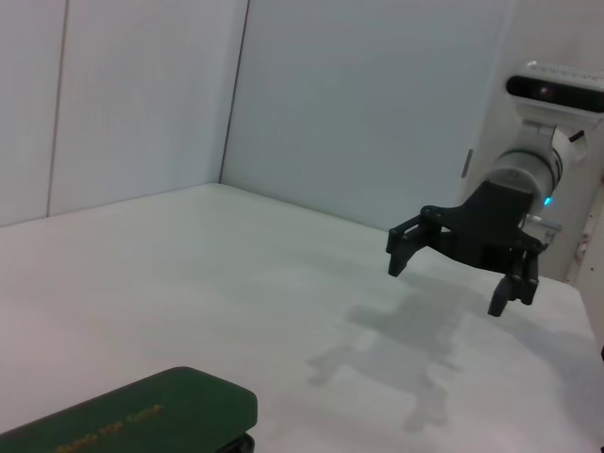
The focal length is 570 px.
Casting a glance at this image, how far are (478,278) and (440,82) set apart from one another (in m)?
0.29

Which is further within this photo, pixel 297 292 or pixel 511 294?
pixel 297 292

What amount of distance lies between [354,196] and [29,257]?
0.52 meters

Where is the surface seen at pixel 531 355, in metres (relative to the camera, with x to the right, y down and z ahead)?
(0.226, 0.121, 0.555)

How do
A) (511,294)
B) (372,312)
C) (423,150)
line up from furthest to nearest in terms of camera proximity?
(423,150), (372,312), (511,294)

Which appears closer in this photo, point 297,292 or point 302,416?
point 302,416

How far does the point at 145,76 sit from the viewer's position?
72.5 centimetres

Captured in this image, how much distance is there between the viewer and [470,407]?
43.8 cm

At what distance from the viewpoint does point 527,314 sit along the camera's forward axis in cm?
66.4

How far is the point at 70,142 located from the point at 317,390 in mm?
406

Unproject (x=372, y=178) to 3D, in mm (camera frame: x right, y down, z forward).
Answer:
(121, -80, 909)

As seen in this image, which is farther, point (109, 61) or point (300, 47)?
point (300, 47)

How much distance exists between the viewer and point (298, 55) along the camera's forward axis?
91.2cm

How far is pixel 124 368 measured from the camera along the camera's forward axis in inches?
15.49

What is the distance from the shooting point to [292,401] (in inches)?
15.56

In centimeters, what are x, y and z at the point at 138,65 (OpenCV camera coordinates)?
(-19.2, -20.0, 70.6)

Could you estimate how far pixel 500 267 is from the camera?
0.46 metres

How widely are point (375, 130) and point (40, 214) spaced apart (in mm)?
498

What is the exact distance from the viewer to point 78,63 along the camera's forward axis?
2.012 feet

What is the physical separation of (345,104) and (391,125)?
79mm

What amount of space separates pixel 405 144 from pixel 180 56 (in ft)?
1.16

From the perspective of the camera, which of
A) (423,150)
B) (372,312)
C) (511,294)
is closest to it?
(511,294)

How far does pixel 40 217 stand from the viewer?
633 millimetres
